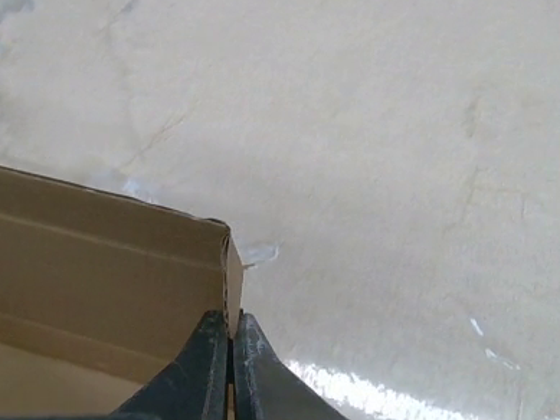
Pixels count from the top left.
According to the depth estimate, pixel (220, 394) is 90 millimeters from the camera.
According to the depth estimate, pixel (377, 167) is 315 millimeters from the camera.
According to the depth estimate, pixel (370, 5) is 357 millimeters from the camera.
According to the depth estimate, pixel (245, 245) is 302 millimeters from the camera.
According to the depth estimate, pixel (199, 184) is 316 millimeters from the camera.
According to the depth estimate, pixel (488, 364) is 272 millimeters from the camera.
